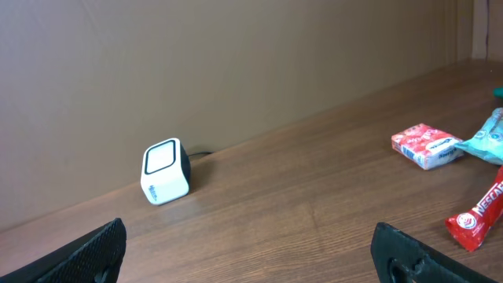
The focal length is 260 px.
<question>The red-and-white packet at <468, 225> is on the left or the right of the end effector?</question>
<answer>Right.</answer>
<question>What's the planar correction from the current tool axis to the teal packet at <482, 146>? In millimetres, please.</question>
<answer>272 mm right; 58 mm down.</answer>
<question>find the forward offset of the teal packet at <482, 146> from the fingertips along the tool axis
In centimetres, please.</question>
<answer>Around 19.6 cm.</answer>
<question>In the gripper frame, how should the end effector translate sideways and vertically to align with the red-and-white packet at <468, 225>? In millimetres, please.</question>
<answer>209 mm right; 102 mm down.</answer>
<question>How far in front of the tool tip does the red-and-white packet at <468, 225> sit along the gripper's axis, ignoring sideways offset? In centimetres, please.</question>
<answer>Around 11.5 cm.</answer>
